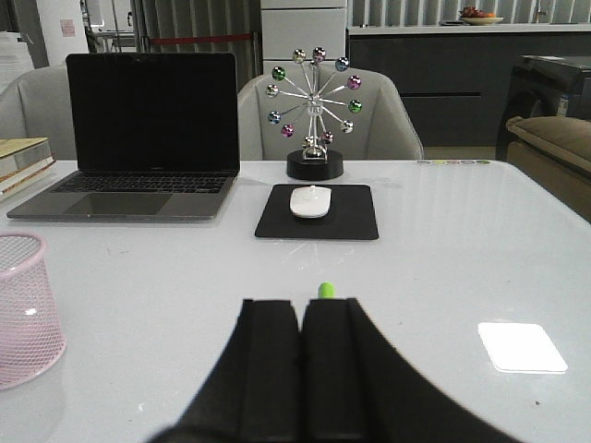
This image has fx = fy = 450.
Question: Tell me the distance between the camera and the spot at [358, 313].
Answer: 10.8 centimetres

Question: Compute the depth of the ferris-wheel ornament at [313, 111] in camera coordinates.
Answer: 79.2 centimetres

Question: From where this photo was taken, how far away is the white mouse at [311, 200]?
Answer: 65.2 centimetres

